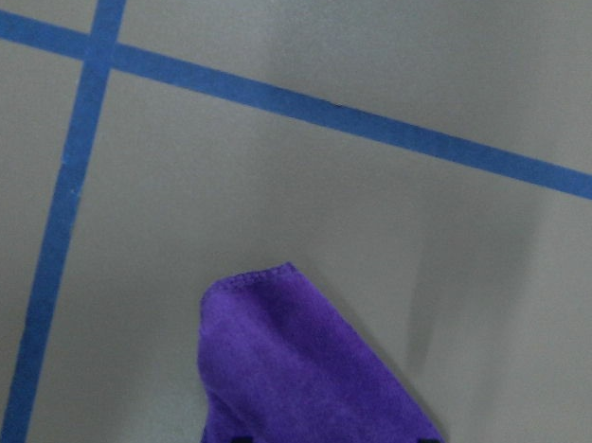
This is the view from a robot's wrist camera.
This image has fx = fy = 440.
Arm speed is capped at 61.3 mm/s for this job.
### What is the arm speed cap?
61.3 mm/s

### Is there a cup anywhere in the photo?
No, there isn't.

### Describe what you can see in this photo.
A piece of purple fabric lies on a plain grey surface, running off the bottom of the view. Two blue lines that look like tape cross near the top left corner. Faint shadows fall on the surface to the right.

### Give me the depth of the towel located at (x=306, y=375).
168 mm

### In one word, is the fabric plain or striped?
Plain

